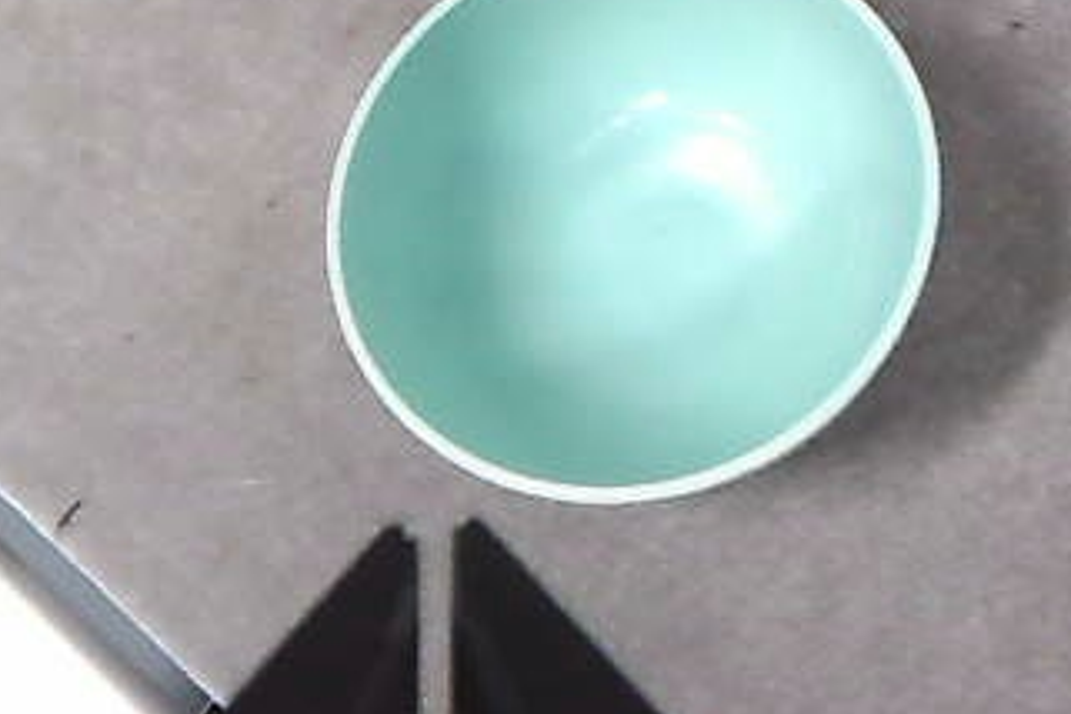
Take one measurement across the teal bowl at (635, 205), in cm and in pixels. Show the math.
Physical span ≈ 11.8 cm
Opposite edges: (328, 213), (939, 213)
Span in the image = 939 - 328 = 611 px
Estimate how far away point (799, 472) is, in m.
0.316
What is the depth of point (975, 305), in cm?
31.5
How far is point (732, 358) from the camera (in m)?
0.323
